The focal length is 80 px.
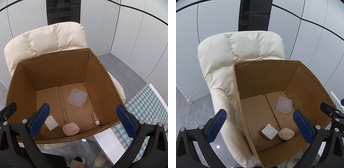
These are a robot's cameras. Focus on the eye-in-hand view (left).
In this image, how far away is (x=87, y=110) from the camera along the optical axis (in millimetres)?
357

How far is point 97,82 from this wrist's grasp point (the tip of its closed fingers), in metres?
0.182

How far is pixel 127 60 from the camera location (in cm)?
121.3

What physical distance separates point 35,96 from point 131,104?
1.603 ft

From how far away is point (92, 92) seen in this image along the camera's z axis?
1.238 feet

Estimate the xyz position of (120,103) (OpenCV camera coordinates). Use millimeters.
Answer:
(88, 47, 175)

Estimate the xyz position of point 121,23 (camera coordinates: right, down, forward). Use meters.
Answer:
(0.622, -0.981, 0.912)

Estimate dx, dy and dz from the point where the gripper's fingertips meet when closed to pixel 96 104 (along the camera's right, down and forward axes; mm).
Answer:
(56, 61, 214)

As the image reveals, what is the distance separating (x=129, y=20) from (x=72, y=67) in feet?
4.046

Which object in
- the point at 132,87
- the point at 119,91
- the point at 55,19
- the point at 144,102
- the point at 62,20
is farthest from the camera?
the point at 132,87

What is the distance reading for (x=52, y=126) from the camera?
24.7cm

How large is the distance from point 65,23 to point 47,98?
1.410 ft

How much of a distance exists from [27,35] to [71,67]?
324 millimetres

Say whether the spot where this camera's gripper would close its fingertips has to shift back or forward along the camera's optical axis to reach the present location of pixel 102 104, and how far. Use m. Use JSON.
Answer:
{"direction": "forward", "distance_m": 0.158}

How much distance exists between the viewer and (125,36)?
39.29 inches

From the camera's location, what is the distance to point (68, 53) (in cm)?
27.5

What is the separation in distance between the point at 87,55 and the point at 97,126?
306 millimetres

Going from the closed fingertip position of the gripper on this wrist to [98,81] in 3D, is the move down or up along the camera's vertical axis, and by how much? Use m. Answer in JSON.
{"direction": "up", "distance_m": 0.039}

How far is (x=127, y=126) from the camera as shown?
0.226 ft

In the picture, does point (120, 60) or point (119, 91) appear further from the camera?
point (120, 60)

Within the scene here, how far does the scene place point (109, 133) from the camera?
0.260 m

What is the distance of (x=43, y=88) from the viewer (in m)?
0.384

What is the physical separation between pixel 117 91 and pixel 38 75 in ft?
1.015

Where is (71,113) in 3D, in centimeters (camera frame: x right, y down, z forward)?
(-5.9, 13.2, 34.0)

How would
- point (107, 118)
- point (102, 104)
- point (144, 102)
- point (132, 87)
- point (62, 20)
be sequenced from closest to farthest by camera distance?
point (107, 118) → point (102, 104) → point (144, 102) → point (62, 20) → point (132, 87)

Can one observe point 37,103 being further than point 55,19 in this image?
No

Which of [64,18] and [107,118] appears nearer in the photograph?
[107,118]
